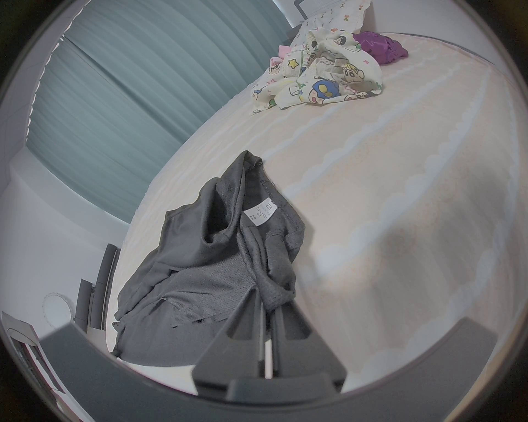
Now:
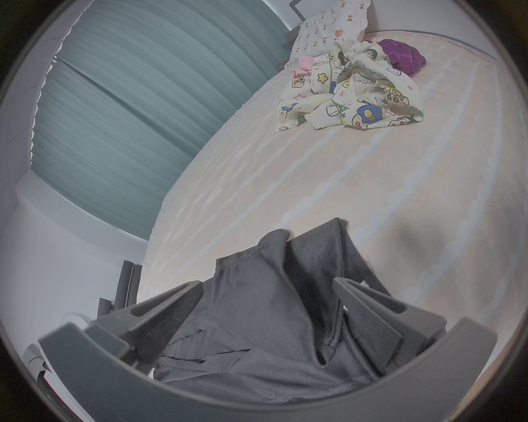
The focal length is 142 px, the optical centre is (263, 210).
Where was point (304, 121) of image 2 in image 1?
[275, 104]
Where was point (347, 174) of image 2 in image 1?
[292, 141]
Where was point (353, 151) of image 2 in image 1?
[304, 122]
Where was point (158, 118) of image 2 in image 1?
[153, 101]
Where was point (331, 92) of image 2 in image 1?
[300, 76]
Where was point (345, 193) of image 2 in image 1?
[286, 156]
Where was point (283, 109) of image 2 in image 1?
[255, 91]
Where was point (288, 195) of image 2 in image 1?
hidden
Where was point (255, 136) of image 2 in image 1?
[234, 120]
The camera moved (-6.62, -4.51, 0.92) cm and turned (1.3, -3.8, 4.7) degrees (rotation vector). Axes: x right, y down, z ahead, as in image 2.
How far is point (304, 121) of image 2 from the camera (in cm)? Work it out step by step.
Same point in image 1: (275, 104)
Lens distortion: too large to triangulate
Depth ≈ 28.3 cm
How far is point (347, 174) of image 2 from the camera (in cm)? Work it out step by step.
Same point in image 1: (292, 141)
Lens distortion: too large to triangulate
Depth ≈ 16.7 cm
